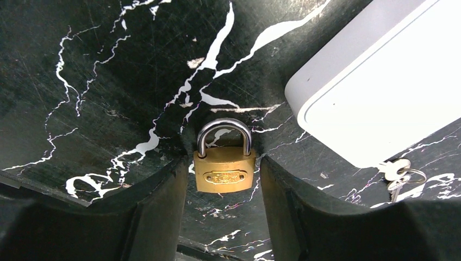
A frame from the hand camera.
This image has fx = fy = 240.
Query: In this photo, which way should my eyes move to go from the key at (394,187) to the steel shackle, right or left?
Result: left
Query: If I put my fingers on the left side of the key at (394,187), from the camera's view, are they between the key at (394,187) and the brass padlock?
Result: yes
Query: Judging sizes from this photo as if everything were the same distance away, would you overestimate or underestimate the size of the key at (394,187) relative to the steel shackle?
Result: underestimate
Query: Which of the steel shackle or the key at (394,187) could a straight wire from the camera reach only using the longer length?
Result: the key
